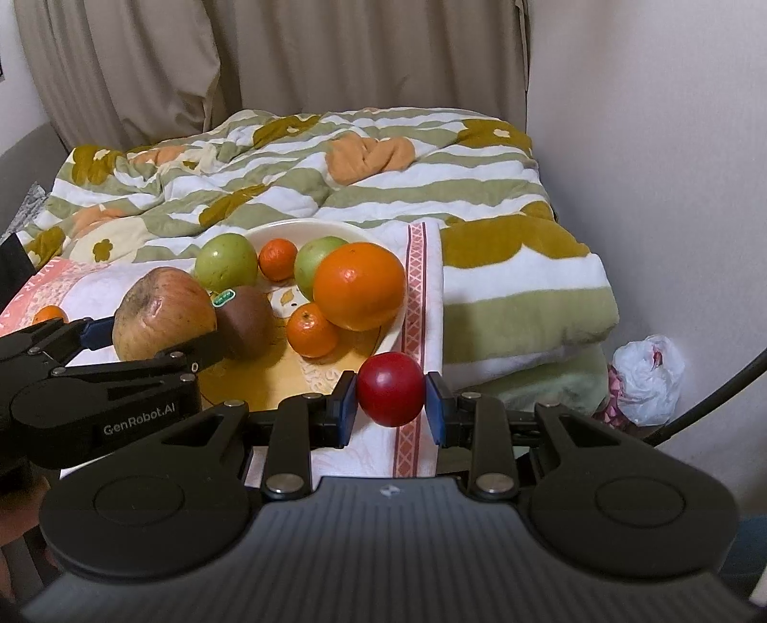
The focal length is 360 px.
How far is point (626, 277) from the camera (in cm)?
63.9
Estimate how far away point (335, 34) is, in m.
1.046
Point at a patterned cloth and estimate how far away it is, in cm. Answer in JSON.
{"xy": [417, 287], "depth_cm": 28.6}
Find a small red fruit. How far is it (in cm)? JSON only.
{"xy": [391, 388], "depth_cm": 13.3}
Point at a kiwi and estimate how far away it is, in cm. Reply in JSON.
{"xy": [244, 321], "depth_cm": 23.1}
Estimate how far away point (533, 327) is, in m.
0.403
